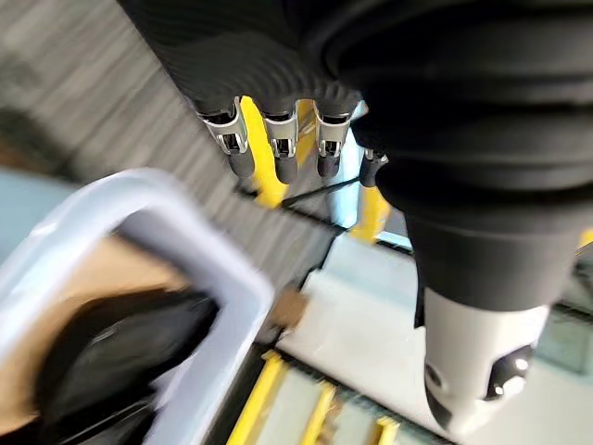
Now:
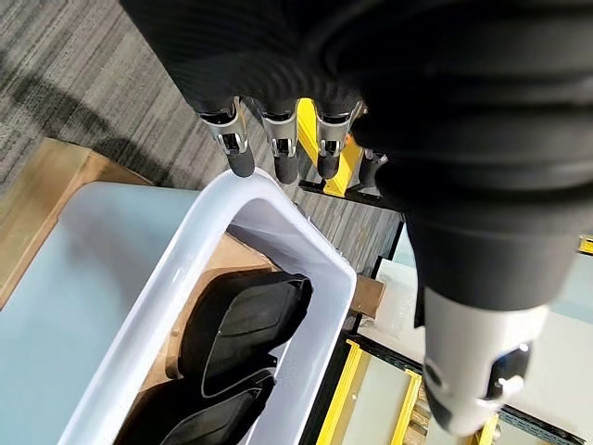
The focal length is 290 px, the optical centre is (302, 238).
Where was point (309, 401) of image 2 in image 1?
[197, 431]
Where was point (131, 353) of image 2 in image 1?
out of view
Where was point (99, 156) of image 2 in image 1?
out of view
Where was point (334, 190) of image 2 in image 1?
[267, 202]
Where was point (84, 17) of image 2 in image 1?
out of view
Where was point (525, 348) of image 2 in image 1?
on the gripper
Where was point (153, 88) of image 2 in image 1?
[62, 63]
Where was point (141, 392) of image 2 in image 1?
out of view
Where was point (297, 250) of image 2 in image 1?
[201, 267]
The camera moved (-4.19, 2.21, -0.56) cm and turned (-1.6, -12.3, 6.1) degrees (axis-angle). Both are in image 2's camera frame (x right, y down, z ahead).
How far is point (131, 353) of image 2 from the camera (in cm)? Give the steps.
Same point in image 1: out of view, so can't triangulate
Depth ≈ 20.4 cm
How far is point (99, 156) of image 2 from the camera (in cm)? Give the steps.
Same point in image 1: out of view, so can't triangulate
Depth ≈ 45.5 cm
